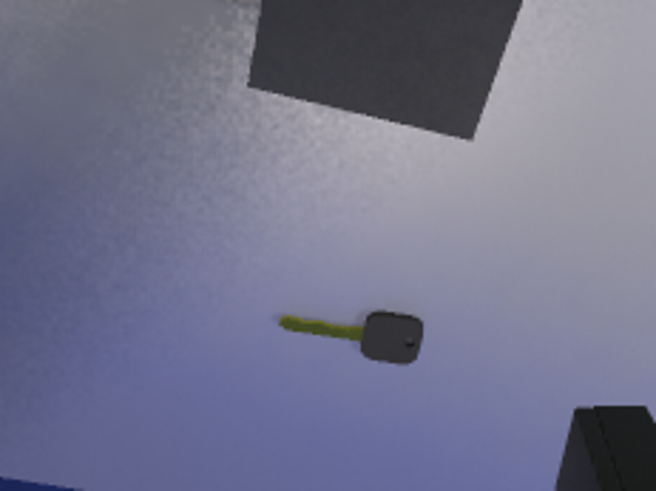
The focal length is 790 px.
Q: Give me the depth of the key seen at (373, 336). I need it in inches. Digits only.
A: 11.4
Q: What distance is there between the spot at pixel (259, 83) and the spot at pixel (112, 472)? I need it in inches. Digits only.
A: 8.9
Q: The spot at pixel (259, 83) — depth? I need it in inches. Digits only.
A: 7.2
Q: What's the depth of the spot at pixel (461, 279) in this frame? I need it in inches. Digits only.
A: 10.8
